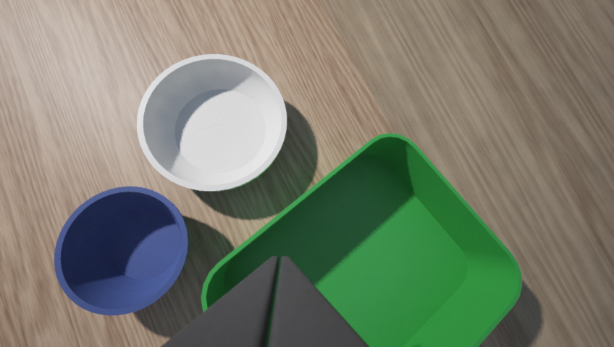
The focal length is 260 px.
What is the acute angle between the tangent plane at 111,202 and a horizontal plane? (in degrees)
approximately 72°
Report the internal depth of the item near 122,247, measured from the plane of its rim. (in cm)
approximately 3.0 cm
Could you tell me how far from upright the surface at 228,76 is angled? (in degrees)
approximately 39°
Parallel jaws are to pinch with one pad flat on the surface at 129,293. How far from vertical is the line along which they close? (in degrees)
approximately 67°
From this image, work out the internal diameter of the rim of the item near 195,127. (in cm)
approximately 9.9 cm
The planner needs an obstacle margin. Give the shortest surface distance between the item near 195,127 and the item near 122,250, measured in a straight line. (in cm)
approximately 1.1 cm
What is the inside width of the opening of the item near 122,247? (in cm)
approximately 7.2 cm
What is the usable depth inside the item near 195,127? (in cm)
approximately 2.2 cm
